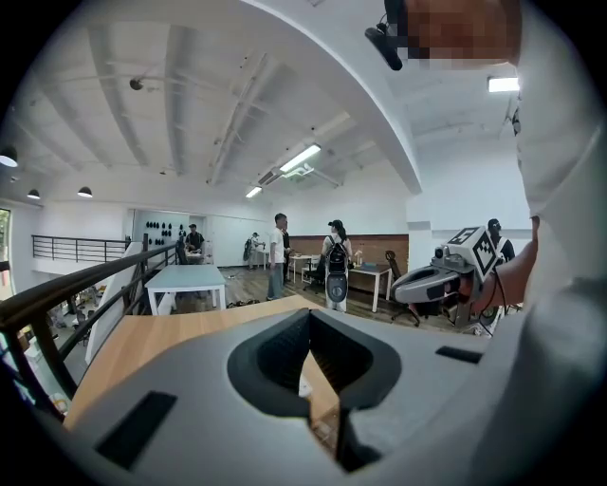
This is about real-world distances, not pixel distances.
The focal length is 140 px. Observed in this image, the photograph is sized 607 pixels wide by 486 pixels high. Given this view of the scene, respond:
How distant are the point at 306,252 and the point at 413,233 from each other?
3.125 m

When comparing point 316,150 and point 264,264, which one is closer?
point 316,150

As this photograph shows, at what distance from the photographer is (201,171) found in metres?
4.121

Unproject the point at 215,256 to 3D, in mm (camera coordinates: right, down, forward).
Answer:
(-3731, 698, 5321)

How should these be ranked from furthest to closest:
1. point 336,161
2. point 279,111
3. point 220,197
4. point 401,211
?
point 220,197, point 336,161, point 401,211, point 279,111

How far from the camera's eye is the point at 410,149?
1.489 meters

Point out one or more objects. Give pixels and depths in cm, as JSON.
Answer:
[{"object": "white table", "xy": [185, 280], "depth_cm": 123.6}]

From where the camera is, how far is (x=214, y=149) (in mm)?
2976

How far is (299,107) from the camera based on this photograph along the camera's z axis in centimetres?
192.3

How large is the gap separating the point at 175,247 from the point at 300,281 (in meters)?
3.250

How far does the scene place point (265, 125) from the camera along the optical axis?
7.690 ft

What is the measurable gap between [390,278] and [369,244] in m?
0.889

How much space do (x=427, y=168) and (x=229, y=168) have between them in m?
5.248

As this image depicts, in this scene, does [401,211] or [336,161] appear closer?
[401,211]

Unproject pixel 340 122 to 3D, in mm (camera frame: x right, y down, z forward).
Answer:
(616, -2065, 2067)

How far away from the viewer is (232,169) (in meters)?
4.057

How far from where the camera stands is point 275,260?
8.167 feet

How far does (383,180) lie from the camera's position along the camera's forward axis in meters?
2.840
